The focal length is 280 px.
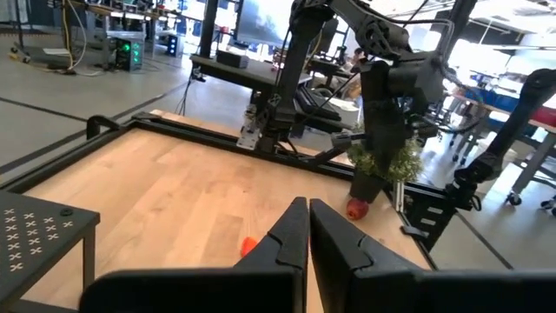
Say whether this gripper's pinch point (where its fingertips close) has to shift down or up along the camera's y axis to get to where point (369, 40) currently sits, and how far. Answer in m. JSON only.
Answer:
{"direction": "up", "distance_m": 0.215}

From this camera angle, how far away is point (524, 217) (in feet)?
10.68

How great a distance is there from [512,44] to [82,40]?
6702 mm

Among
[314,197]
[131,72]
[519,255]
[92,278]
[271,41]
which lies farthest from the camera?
[131,72]

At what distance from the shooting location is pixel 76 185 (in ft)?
1.60

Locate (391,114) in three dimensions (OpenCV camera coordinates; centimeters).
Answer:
(18.7, -7.6, 47.1)

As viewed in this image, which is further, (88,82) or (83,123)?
(88,82)

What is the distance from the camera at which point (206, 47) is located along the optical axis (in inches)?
49.80

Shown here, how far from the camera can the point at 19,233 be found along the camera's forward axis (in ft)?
0.70

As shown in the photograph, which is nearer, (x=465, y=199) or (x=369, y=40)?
(x=369, y=40)

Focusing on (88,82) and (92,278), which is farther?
(88,82)

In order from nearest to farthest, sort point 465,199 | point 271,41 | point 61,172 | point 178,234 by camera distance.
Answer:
point 178,234 < point 61,172 < point 465,199 < point 271,41

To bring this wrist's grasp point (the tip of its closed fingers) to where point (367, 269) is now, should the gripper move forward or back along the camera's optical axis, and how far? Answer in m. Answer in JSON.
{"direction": "back", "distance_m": 0.053}

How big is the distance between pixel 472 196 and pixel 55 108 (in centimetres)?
340.8

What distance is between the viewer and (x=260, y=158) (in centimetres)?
79.0

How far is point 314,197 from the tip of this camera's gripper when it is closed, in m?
0.57

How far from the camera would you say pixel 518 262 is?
236.2 centimetres

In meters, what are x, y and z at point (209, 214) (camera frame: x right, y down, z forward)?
(-0.129, 0.101, 0.515)

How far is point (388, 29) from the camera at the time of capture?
0.45 metres

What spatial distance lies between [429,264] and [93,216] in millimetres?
570

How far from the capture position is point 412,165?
61.7 centimetres

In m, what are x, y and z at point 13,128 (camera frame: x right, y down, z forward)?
(-2.126, -0.248, 2.218)

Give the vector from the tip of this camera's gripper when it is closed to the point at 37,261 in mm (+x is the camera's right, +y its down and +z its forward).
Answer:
(-182, 53, 88)

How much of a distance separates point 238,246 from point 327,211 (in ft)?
1.30

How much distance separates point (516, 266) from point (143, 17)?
234.57 inches

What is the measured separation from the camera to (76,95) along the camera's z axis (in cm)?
313.8

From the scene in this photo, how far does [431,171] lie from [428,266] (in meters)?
3.48
